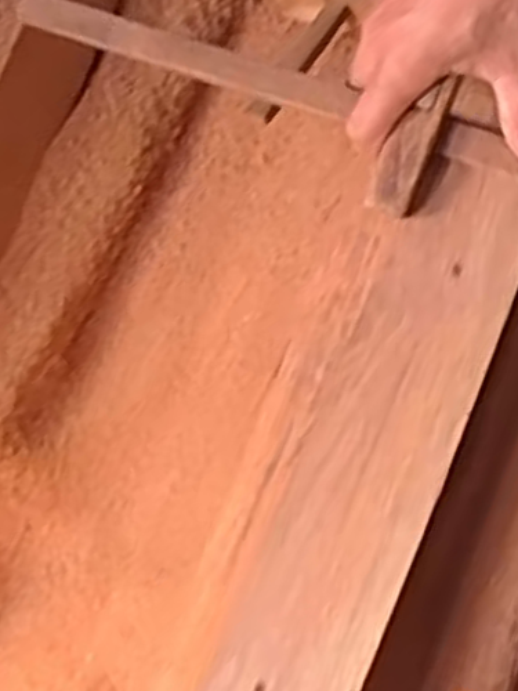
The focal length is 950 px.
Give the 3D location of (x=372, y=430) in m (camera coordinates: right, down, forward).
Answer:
(0.060, 0.044, 0.500)

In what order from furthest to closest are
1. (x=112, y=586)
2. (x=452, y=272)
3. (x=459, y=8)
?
1. (x=112, y=586)
2. (x=452, y=272)
3. (x=459, y=8)

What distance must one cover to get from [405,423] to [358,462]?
32 millimetres

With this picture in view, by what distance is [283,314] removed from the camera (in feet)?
2.627

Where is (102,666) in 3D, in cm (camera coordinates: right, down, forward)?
(-12.4, 25.8, 80.3)

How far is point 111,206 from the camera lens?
32.97 inches

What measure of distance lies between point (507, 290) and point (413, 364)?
65 millimetres

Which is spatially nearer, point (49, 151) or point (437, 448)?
point (437, 448)

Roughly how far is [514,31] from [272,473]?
30.3cm

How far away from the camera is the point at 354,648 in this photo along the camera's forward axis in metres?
0.479

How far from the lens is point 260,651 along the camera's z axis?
0.490 m

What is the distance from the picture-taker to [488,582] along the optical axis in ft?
1.919

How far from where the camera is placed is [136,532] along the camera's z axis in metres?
0.810

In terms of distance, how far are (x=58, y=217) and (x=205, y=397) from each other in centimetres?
19.8

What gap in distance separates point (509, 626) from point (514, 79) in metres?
0.324

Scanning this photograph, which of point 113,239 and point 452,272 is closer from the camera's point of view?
point 452,272

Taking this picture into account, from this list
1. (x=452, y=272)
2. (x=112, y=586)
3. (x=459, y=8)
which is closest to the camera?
(x=459, y=8)

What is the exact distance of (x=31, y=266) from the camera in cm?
82.0

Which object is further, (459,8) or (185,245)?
(185,245)

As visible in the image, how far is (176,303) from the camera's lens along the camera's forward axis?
2.762 feet

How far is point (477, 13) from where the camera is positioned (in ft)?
1.491

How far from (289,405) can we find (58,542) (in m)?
0.311

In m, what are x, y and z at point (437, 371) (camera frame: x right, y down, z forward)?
(0.094, 0.013, 0.498)
